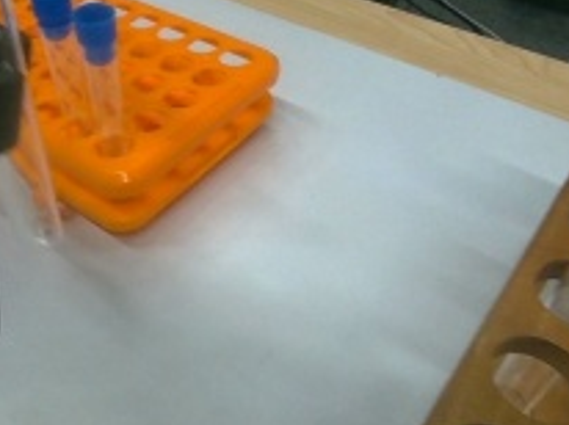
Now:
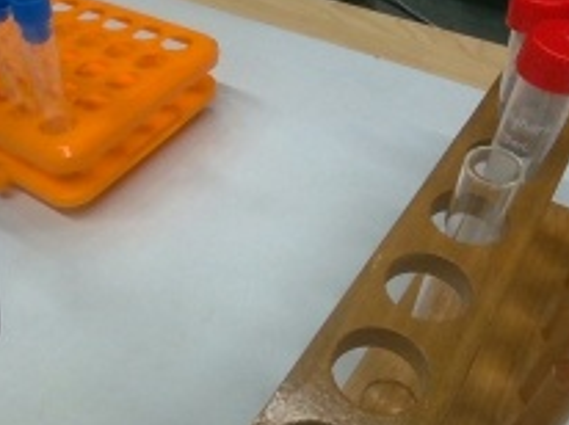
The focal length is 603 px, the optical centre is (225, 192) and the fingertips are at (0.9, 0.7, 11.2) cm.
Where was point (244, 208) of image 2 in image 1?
[303, 238]
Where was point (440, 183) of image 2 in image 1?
[547, 250]
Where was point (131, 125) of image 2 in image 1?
[189, 147]
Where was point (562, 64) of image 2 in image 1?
out of view
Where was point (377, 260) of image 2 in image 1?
[480, 343]
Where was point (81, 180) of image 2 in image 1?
[135, 203]
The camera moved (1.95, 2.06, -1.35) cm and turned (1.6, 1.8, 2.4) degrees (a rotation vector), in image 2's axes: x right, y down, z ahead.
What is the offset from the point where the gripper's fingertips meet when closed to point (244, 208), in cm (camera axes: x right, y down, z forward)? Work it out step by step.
Match in image 1: (303, 238)
Lens distortion: small
Corrected for the turn = (303, 238) rotated by (-1.6, -1.8, -2.4) degrees = (286, 252)
Parallax in y = 252 − 208 = 44 px
Pixels from centre = 252 − 192 = 60 px
Depth = (focal length × move down − pixels from centre × move ahead) ÷ parallax = (603 × 2.06 − 60 × (-1.35)) ÷ 44 = (1242.18 − (-81)) ÷ 44 = 1323.18 ÷ 44 = 30.1 cm
Right of the camera = (x − centre x) × depth ÷ focal length = (244 − 225) × 30.1 ÷ 603 = 0.9 cm
Down from the camera = (y − centre y) × depth ÷ focal length = (208 − 192) × 30.1 ÷ 603 = 0.8 cm
From the fingertips = (right, down, depth) − fingertips = (0.9, 0.8, 30.1) − (0.9, 0.7, 11.2) = (0.0, 0.1, 18.9) cm
Is that point where the fingertips would close? no
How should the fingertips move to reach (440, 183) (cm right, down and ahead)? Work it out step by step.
Match in image 1: (547, 250)
Lens distortion: small
Corrected for the turn = (547, 250) rotated by (-1.6, -1.8, -2.4) degrees = (526, 253)
Parallax in x = 526 − 440 = 86 px
Pixels from centre = 526 − 225 = 301 px
Depth = (focal length × move right − pixels from centre × move ahead) ÷ parallax = (603 × 1.95 − 301 × (-1.35)) ÷ 86 = (1175.85 − (-406.35)) ÷ 86 = 1582.2 ÷ 86 = 18.4 cm
Right of the camera = (x − centre x) × depth ÷ focal length = (440 − 225) × 18.4 ÷ 603 = 6.6 cm
Down from the camera = (y − centre y) × depth ÷ focal length = (183 − 192) × 18.4 ÷ 603 = -0.3 cm
From the fingertips = (right, down, depth) − fingertips = (6.6, -0.3, 18.4) − (0.9, 0.7, 11.2) = (5.7, -1.0, 7.2) cm
Is that point where the fingertips would close? no
